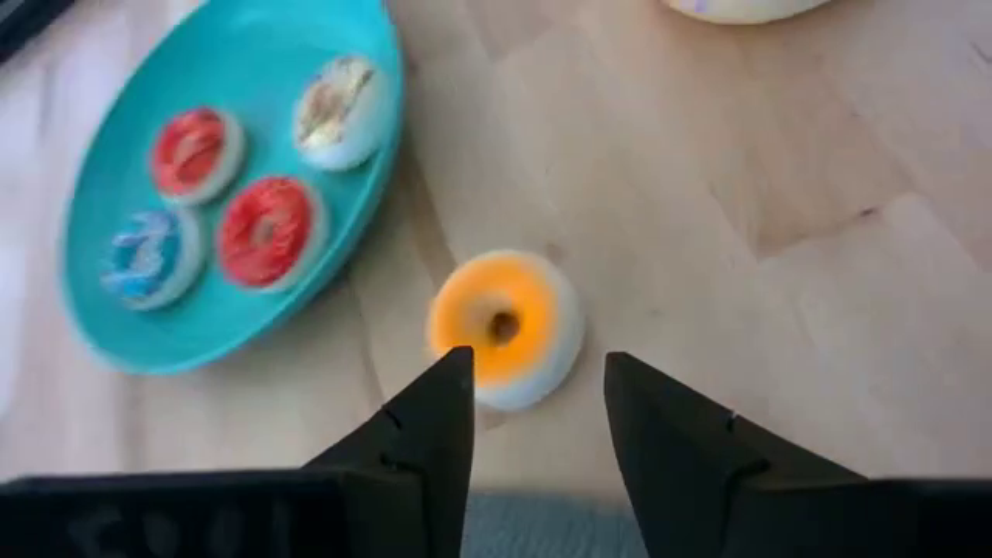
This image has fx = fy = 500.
Input: Answer false or true: in the wrist camera view, the gripper is to the right of the sprinkled mini donut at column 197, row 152.
Output: True.
Input: Would the teal plate at column 239, row 59 sit on the left once the photo is rotated through 180 degrees?
Output: No.
Input: Which word, left or right, makes 'the sprinkled mini donut is not to the ___ of the gripper' true from the camera's view?
Output: Right.
Input: After turning this image 90 degrees to the left, is the teal plate at column 239, row 59 in the bottom or top half?
Output: Bottom.
